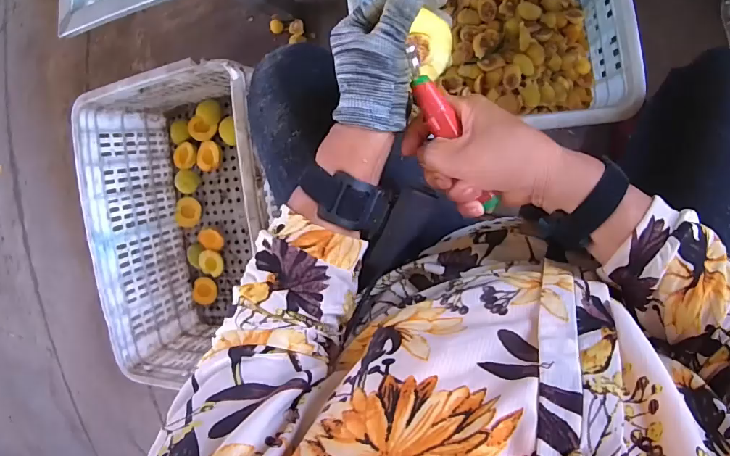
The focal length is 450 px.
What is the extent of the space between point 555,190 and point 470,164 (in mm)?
62

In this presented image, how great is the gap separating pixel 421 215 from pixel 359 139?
0.077 m

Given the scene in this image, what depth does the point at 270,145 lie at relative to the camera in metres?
0.419

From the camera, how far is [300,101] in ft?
1.313

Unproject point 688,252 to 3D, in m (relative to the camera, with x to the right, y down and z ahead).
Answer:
(0.211, 0.023, 0.236)

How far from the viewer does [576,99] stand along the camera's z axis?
2.011 feet

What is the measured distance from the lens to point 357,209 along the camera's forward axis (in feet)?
1.054

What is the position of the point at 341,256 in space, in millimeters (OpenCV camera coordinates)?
(-17, 21, 330)

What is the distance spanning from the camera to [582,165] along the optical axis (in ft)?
0.882

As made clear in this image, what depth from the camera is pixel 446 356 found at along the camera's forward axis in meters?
0.243

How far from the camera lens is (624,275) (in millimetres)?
271

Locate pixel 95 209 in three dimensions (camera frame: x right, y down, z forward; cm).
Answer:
(-47.4, -2.1, 68.7)

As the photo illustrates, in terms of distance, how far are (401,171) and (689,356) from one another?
261 mm

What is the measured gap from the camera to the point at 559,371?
0.212m

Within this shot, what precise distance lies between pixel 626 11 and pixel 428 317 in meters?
0.428

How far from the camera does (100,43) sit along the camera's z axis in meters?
0.890
